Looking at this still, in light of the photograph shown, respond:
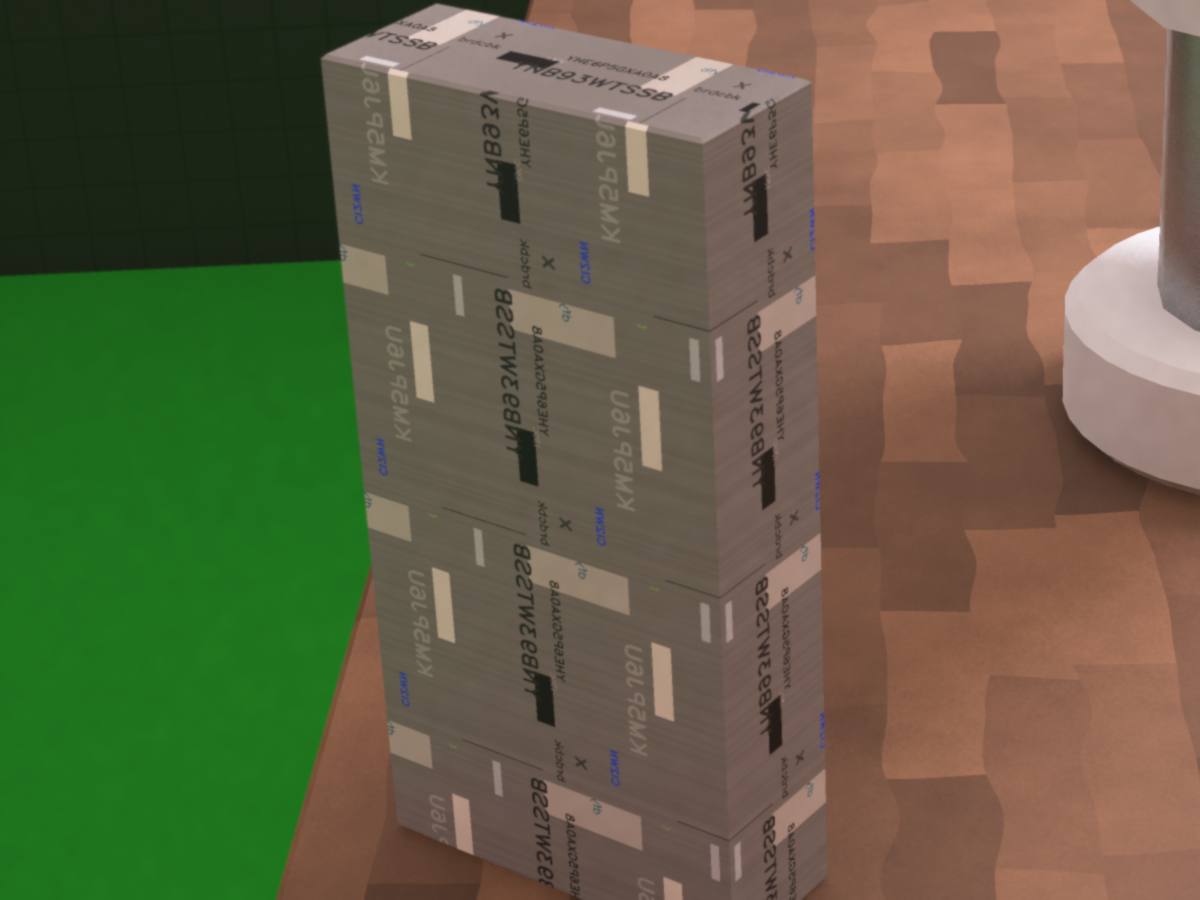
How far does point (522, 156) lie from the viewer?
55.2cm

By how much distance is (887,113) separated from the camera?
3.369 feet

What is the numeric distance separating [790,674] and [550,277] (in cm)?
9.8

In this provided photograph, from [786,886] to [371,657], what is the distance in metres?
0.15

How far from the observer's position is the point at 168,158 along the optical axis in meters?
3.26

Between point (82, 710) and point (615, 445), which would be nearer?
point (615, 445)

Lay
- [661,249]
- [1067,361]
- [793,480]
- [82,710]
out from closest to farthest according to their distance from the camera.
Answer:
[661,249]
[793,480]
[1067,361]
[82,710]

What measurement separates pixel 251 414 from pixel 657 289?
2466 mm

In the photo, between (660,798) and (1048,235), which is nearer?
(660,798)

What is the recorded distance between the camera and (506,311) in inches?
22.50

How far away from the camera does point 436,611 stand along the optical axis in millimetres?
620

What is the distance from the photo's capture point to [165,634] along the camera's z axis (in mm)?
2607

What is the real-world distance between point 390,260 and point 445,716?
10.5 cm

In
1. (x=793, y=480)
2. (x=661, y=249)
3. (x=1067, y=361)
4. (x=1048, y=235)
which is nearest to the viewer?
(x=661, y=249)

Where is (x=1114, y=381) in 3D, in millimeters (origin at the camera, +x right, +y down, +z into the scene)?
(135, -18, 776)

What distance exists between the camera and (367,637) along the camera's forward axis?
73.1 cm

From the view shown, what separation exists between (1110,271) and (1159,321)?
0.113 ft

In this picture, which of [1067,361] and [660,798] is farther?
[1067,361]

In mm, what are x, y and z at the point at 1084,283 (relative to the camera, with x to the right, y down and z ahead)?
(133, -46, 810)

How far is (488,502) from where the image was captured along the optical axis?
597 mm

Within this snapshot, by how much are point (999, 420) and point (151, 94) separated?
8.241ft

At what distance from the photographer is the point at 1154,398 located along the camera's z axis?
76.6 centimetres

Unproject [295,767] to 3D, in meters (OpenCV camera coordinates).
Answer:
(-0.247, 0.258, 2.408)
